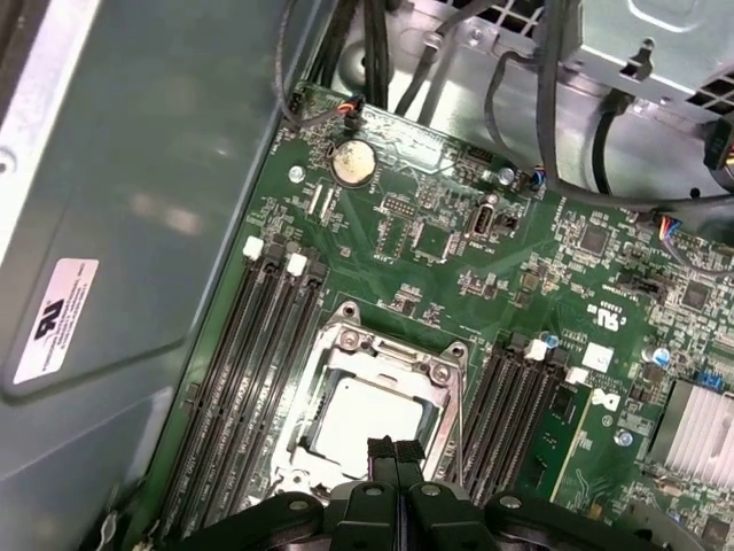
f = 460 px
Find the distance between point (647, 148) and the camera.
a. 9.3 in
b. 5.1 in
a
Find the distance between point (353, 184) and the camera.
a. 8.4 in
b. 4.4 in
a
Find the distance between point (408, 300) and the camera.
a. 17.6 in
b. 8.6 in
b
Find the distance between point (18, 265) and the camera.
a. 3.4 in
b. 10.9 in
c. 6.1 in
a
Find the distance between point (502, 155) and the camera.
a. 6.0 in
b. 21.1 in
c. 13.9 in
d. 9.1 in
d
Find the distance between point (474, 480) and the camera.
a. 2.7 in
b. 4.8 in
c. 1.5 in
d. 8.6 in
d
